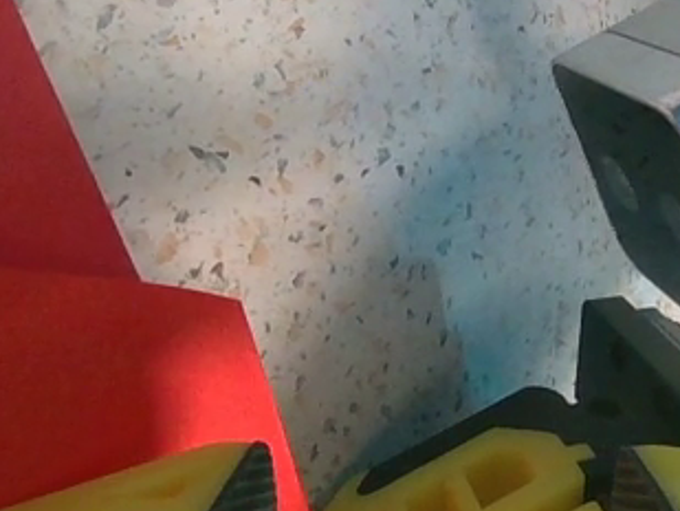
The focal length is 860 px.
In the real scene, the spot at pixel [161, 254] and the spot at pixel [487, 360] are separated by 8.9 cm, point to point.
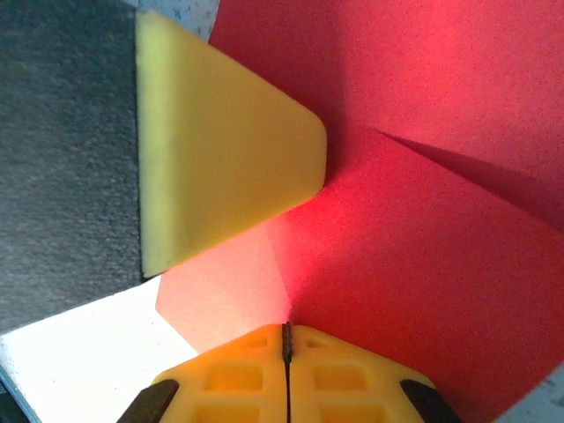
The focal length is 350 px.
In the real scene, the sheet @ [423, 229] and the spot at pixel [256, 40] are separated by 5.7 cm, point to point.
